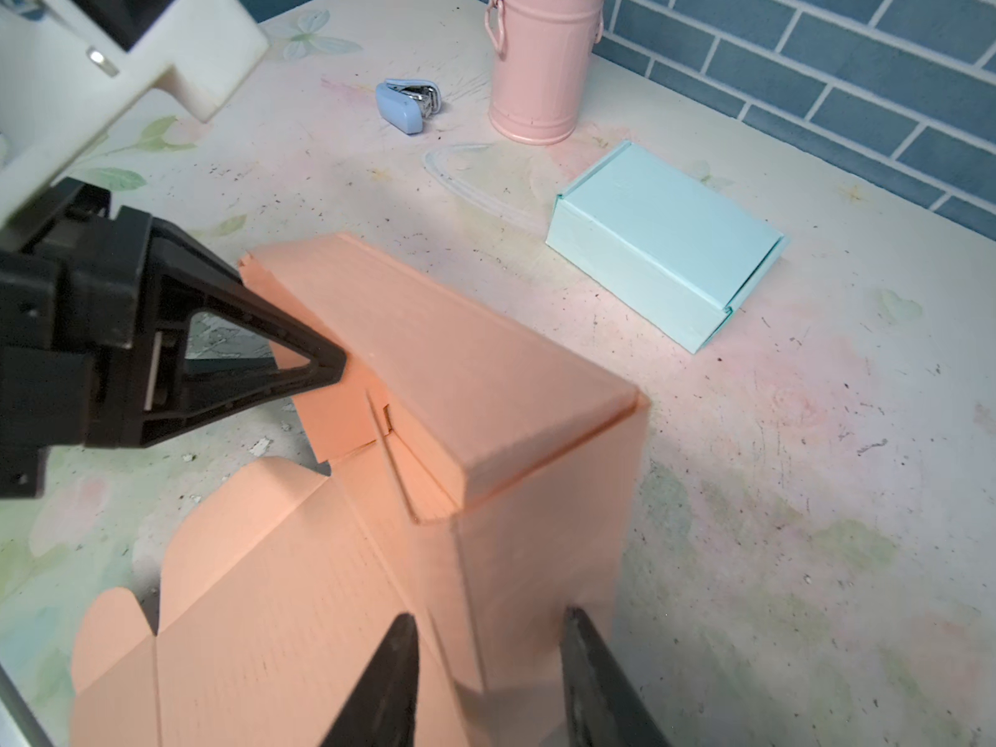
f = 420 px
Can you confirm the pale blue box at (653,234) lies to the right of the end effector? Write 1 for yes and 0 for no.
1
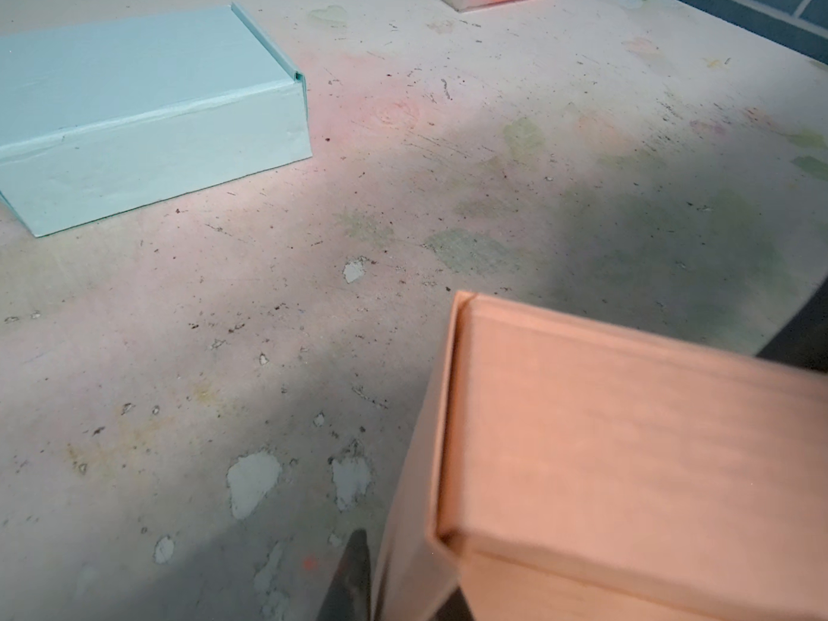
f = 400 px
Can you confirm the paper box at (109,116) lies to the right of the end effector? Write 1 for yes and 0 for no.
0
